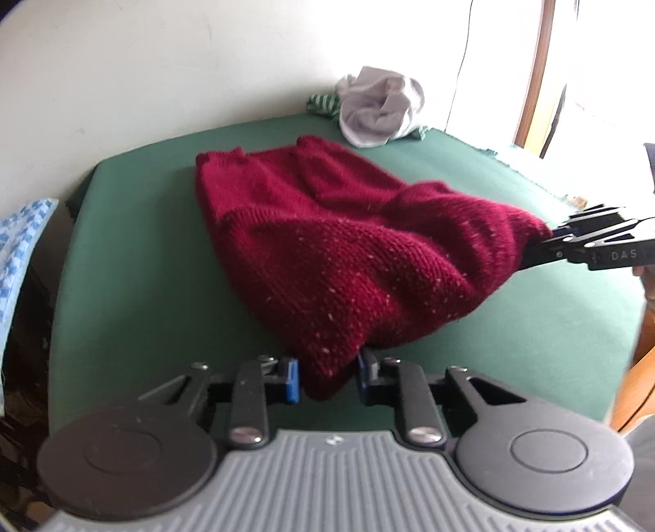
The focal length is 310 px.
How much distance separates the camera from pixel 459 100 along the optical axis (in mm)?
884

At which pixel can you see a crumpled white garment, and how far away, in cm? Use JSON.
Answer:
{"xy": [381, 109], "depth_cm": 54.6}

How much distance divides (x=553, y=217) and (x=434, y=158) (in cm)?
23.1

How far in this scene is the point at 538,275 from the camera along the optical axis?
0.282m

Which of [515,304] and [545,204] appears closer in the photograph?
[515,304]

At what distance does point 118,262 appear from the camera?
0.820ft

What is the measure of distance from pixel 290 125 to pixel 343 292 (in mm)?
579

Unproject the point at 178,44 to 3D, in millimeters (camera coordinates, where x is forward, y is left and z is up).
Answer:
(427, 312, 454)

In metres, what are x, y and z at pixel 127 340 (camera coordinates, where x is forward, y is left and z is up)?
(0.188, 0.155, -0.050)

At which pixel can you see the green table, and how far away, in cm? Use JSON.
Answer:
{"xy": [135, 262], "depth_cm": 25.1}

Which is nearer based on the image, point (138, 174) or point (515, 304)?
point (515, 304)

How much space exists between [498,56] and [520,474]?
51.43 inches

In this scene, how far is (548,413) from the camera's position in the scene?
61 millimetres

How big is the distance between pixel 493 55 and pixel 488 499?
1278 mm

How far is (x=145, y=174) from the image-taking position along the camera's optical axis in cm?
40.5

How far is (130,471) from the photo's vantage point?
0.043 meters

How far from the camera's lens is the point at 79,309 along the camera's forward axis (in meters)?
0.199

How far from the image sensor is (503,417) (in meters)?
0.064

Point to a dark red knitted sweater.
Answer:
(328, 242)

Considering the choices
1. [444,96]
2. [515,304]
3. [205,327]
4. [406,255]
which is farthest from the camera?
[444,96]

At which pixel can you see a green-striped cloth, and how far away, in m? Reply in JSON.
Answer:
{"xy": [324, 102], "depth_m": 0.632}
